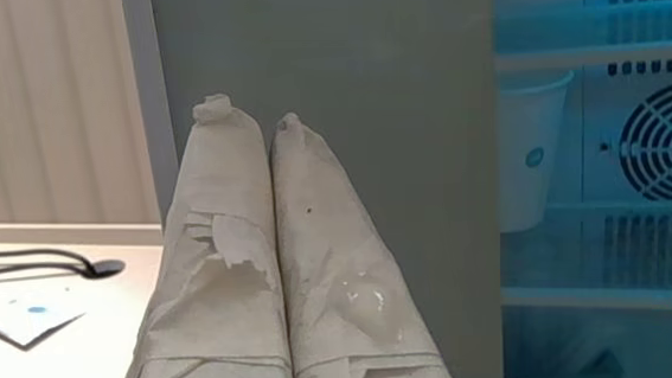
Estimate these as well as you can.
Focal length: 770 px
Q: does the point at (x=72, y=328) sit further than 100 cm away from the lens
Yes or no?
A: no
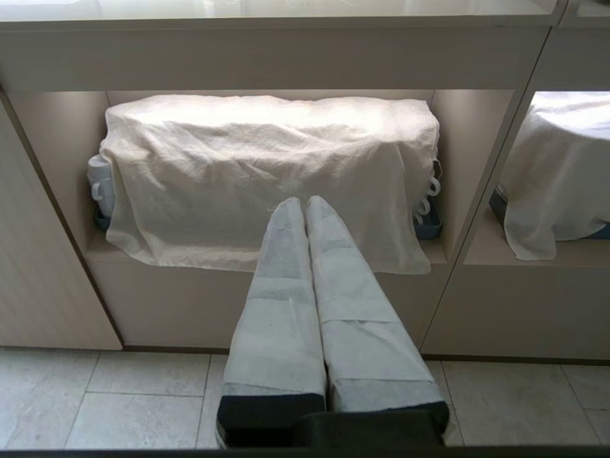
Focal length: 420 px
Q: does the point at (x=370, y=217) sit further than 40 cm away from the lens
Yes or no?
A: yes
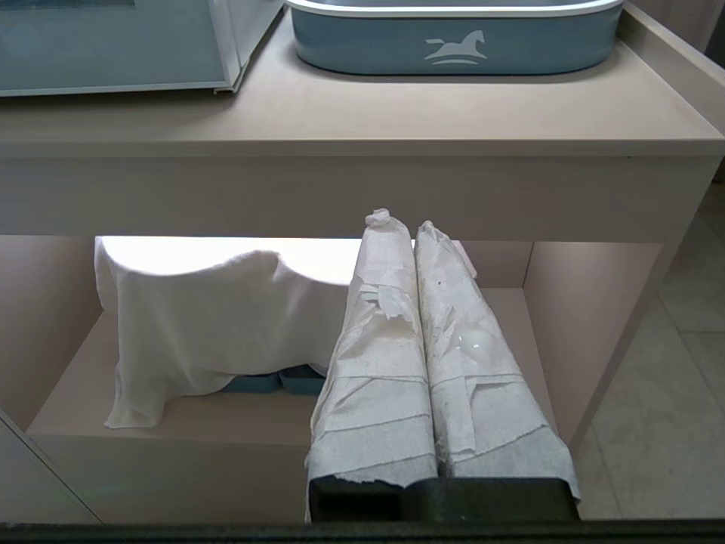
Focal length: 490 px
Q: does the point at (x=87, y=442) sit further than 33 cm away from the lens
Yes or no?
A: yes
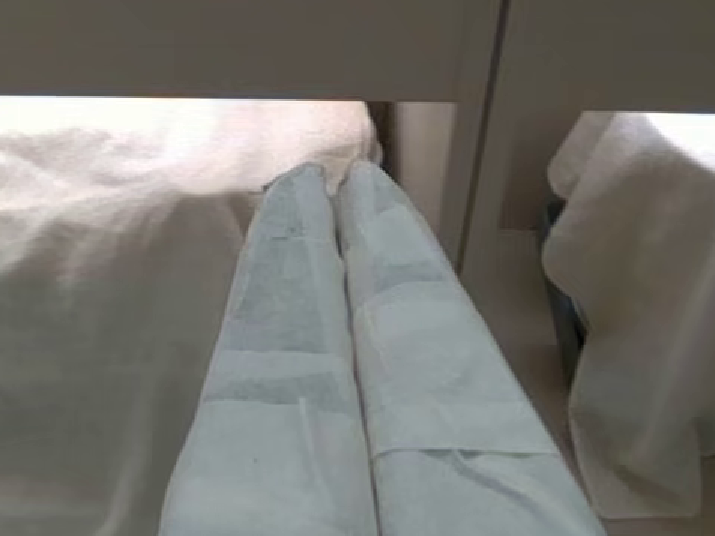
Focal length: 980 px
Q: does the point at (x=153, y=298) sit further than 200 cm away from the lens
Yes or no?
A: no
